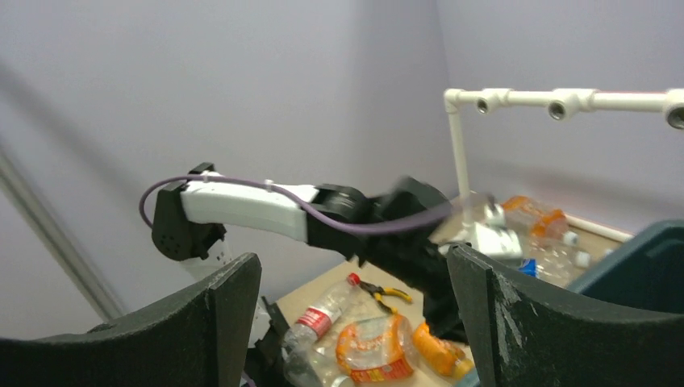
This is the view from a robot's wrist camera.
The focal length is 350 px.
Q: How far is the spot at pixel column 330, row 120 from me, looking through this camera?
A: approx. 35 inches
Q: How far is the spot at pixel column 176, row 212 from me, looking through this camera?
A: approx. 18 inches
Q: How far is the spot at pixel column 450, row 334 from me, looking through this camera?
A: approx. 16 inches
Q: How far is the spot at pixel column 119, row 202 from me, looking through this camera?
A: approx. 29 inches
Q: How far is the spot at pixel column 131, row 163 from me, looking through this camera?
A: approx. 28 inches
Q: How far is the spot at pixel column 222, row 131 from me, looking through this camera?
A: approx. 31 inches
